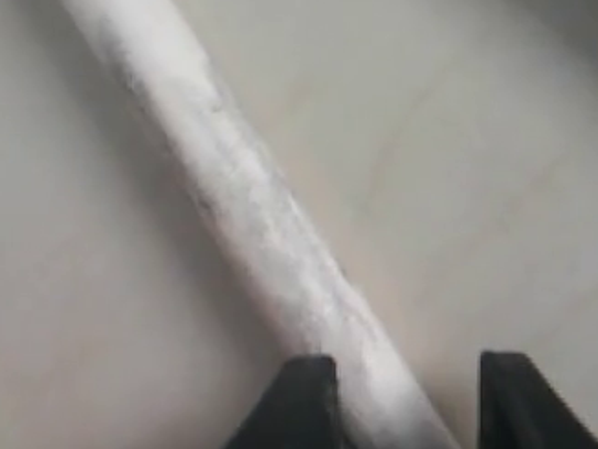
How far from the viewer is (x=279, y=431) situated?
0.10 meters

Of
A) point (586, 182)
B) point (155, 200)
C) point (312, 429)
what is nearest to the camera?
point (312, 429)

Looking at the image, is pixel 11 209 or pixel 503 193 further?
pixel 11 209

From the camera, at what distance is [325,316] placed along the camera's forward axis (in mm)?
124

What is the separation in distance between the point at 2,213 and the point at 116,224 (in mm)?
20

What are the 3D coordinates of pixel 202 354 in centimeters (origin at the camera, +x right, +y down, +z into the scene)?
(-1.4, 2.0, 14.1)

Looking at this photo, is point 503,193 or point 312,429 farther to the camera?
point 503,193

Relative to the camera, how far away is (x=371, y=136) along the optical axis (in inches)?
5.06

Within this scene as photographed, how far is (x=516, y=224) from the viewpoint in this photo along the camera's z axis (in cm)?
12.3

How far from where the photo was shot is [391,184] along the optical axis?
128 mm

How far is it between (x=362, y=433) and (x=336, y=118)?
44 mm

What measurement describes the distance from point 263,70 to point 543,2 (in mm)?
42

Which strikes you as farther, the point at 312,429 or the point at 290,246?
the point at 290,246

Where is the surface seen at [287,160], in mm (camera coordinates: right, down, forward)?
(-2, -9, 133)

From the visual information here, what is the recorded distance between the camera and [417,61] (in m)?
0.12

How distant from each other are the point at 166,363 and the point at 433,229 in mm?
47

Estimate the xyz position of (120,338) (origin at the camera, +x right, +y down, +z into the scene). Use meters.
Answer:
(-0.027, 0.017, 0.145)

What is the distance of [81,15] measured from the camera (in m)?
0.13

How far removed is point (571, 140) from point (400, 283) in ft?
0.10

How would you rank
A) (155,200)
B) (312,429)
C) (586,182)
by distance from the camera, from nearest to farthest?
1. (312,429)
2. (586,182)
3. (155,200)

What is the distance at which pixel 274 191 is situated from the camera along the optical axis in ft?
0.41

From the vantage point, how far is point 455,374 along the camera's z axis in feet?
0.42

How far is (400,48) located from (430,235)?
0.03m
